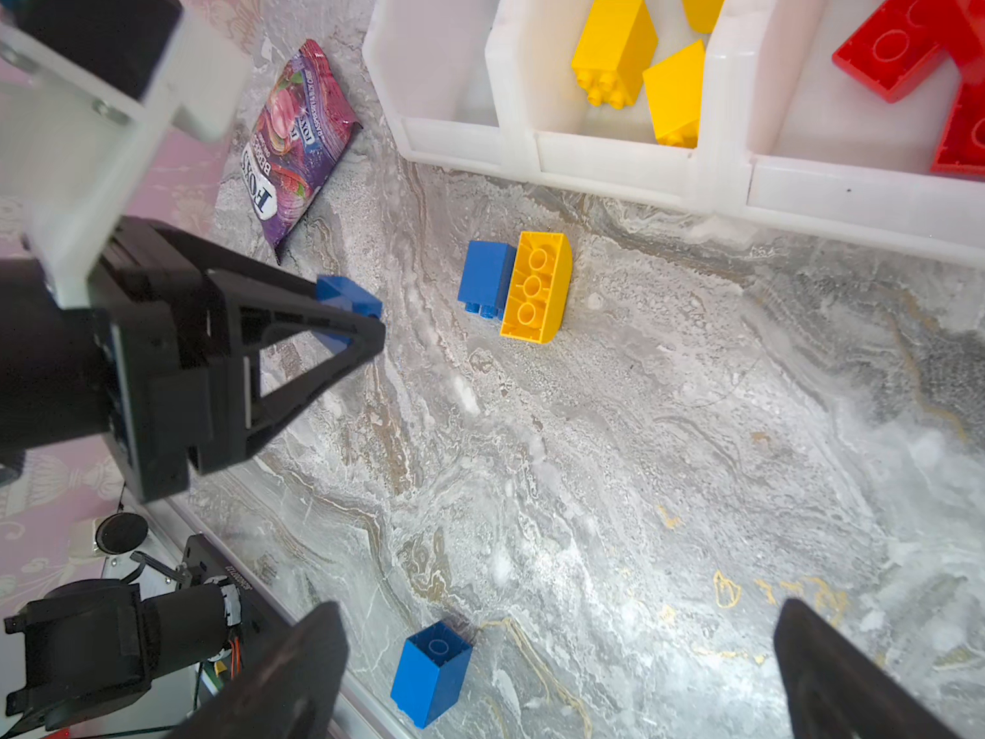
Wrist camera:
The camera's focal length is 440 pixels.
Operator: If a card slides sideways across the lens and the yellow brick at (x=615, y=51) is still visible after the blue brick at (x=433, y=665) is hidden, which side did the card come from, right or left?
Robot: left
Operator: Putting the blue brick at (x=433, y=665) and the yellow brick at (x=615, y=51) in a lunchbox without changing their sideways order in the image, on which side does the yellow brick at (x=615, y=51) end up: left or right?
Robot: right
